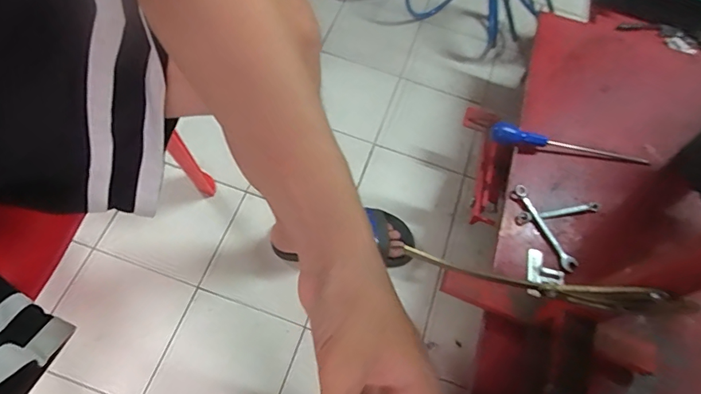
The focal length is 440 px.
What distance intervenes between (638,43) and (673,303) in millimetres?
657

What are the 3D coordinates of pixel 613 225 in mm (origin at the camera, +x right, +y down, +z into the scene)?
(395, 44, 660)

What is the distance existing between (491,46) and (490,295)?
68.5cm

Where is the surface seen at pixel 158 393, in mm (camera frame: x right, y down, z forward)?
(-302, 309, 691)

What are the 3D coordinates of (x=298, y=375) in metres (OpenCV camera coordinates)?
(-0.086, 0.292, 0.716)

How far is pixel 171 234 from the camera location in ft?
2.65

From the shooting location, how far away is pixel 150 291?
76.0cm

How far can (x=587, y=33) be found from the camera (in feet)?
2.81

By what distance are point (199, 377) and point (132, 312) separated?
0.531 ft

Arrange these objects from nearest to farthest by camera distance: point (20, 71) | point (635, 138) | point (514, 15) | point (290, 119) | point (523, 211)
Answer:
point (290, 119) < point (20, 71) < point (523, 211) < point (635, 138) < point (514, 15)

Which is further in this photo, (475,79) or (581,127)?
(475,79)

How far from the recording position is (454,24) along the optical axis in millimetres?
1079

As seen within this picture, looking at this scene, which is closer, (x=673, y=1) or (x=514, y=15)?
(x=673, y=1)

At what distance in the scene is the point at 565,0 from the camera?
1174 mm

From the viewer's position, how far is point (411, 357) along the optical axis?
0.750ft

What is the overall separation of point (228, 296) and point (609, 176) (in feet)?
2.19

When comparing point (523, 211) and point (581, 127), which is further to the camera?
point (581, 127)

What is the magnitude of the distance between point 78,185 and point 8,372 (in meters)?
0.17

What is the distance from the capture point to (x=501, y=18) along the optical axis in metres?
1.02

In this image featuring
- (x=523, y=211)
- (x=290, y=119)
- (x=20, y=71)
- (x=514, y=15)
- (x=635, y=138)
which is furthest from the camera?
(x=514, y=15)

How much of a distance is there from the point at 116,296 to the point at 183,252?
0.13 m

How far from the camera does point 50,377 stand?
67.4cm

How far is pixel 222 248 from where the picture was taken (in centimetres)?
80.1
